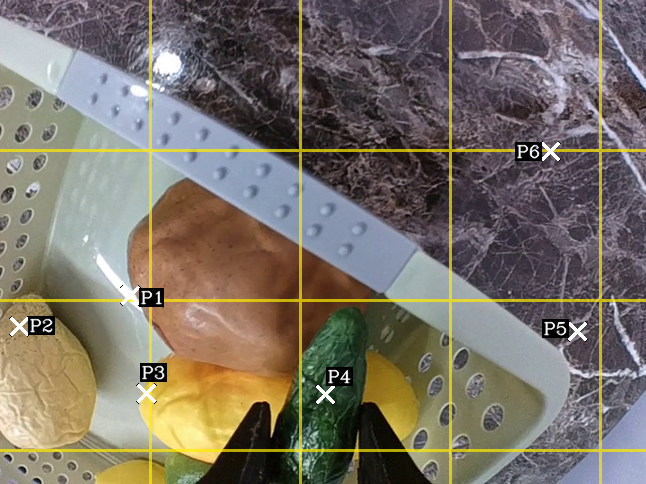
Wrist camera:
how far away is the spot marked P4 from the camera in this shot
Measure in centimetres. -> 7.6
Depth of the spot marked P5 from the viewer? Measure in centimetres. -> 15.1
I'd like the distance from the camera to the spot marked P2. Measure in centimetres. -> 12.4
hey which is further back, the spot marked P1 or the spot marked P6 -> spot marked P1
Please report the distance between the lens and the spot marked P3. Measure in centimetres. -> 12.0
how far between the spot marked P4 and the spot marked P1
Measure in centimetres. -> 12.6
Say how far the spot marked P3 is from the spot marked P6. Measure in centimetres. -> 20.1
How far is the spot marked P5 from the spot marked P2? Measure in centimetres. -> 29.5
